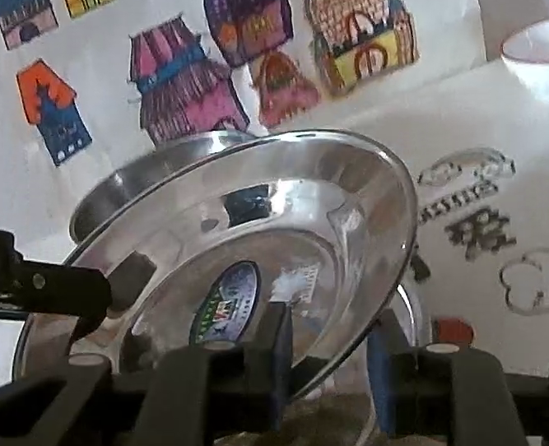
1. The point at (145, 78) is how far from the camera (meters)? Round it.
About 0.44 meters
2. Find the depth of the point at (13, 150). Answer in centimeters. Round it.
About 45 centimeters
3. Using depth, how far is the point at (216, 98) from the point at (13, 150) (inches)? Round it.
About 7 inches
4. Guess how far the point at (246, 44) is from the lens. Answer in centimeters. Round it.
About 44 centimeters
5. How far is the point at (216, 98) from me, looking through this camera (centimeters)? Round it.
About 45 centimeters
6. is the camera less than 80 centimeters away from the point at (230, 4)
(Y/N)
Y
